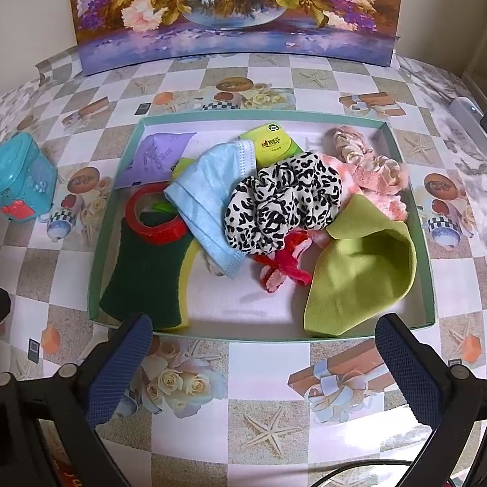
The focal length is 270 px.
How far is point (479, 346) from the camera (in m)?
0.195
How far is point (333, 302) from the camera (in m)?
0.190
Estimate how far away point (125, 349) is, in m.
0.080
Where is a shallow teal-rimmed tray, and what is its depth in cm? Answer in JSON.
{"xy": [257, 116], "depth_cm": 28.3}
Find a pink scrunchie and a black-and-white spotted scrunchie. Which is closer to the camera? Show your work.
Pink scrunchie: at (369, 172), depth ≈ 23.0 cm
Black-and-white spotted scrunchie: at (282, 202), depth ≈ 17.9 cm
Depths: 17.9 < 23.0
Closer to the camera: black-and-white spotted scrunchie
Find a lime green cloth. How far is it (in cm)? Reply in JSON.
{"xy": [361, 271], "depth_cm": 19.2}
